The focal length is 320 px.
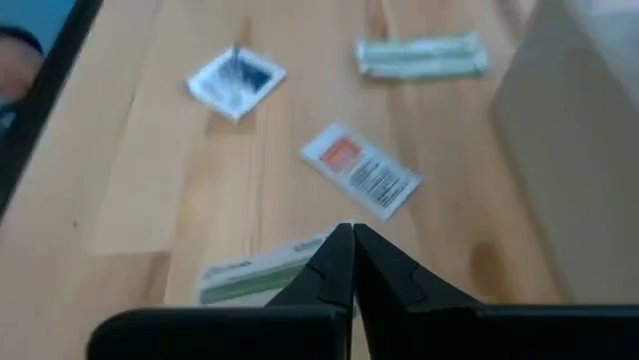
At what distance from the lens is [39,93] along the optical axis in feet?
0.701

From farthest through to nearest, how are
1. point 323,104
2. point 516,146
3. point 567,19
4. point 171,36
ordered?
point 171,36, point 323,104, point 516,146, point 567,19

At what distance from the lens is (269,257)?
162 mm

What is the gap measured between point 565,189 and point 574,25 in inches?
2.62

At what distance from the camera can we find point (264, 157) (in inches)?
7.46

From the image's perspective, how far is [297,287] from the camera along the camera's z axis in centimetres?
6.3

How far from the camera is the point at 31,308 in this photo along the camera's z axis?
0.153 meters

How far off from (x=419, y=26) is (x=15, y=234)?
287 mm

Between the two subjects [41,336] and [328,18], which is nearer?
[41,336]

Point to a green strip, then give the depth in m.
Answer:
[263, 274], 0.158 m

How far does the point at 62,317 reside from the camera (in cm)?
15.0

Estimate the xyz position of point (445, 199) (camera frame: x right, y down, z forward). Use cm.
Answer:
(6.5, 1.0, 17.5)

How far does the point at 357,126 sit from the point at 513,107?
0.286 feet

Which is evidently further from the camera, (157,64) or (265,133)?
(157,64)

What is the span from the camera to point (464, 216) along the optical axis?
17.0 centimetres

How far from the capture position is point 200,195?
0.586ft

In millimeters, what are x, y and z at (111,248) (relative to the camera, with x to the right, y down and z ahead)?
(-111, 35, 165)

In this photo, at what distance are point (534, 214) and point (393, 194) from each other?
7.3 cm
